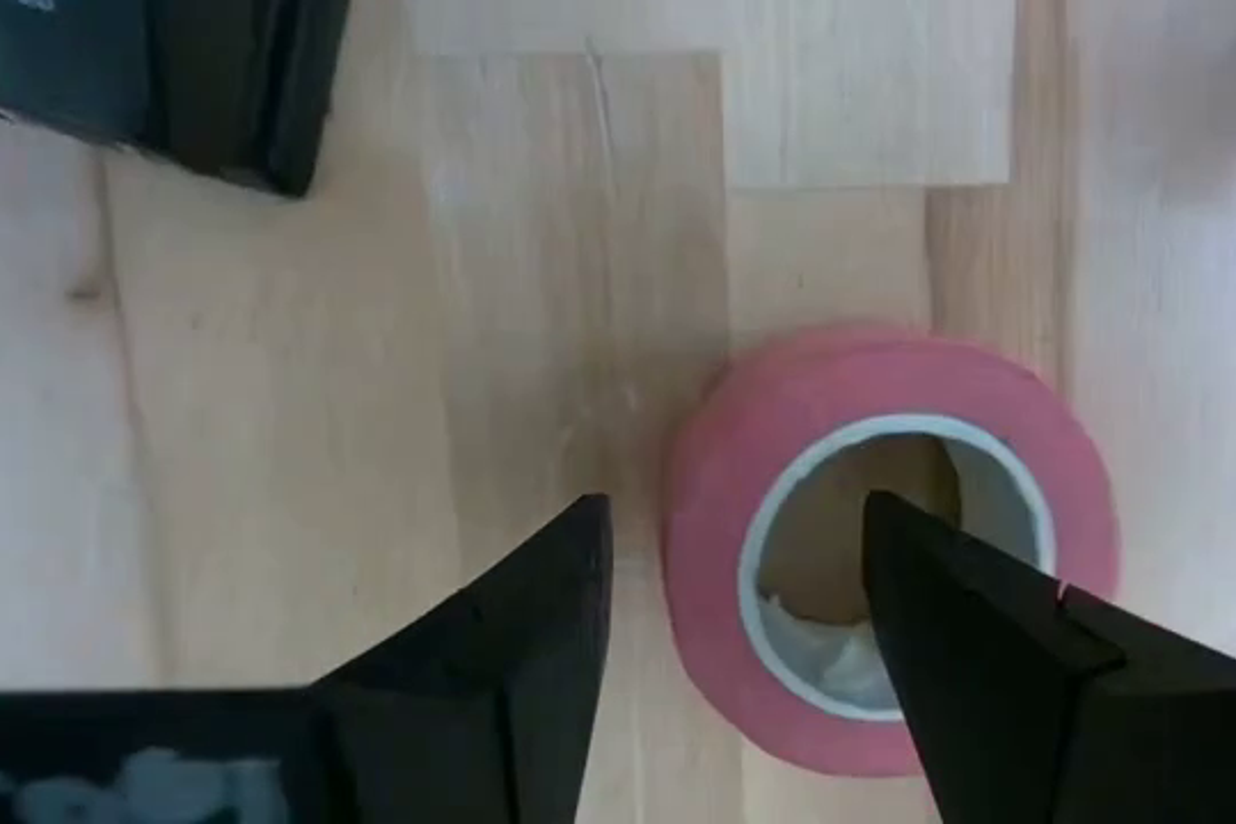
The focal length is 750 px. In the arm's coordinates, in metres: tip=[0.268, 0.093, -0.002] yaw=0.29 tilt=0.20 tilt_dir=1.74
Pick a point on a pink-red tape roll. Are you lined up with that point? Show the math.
Pink-red tape roll: at (726, 527)
Spot straight below the gripper: (754, 534)
Error right in the image ≈ -0.004 m
Error up in the image ≈ 0.003 m
Image right, in the arm's axes = (cos(yaw), sin(yaw)) = (cos(0.29), sin(0.29)) = (0.958, 0.286)
Image up, in the arm's axes = (-sin(yaw), cos(yaw)) = (-0.286, 0.958)
Move = error right × image right + error up × image up = -0.004 × (0.958, 0.286) + 0.003 × (-0.286, 0.958) = (-0.005, 0.002) m
New position = tip + move = (0.268, 0.093) + (-0.005, 0.002) = (0.263, 0.095) m
Distance to move = √((-0.005)² + 0.002²) = 0.005 m
Lined up (within 0.02 m)? 0.005 < 0.02, so yes
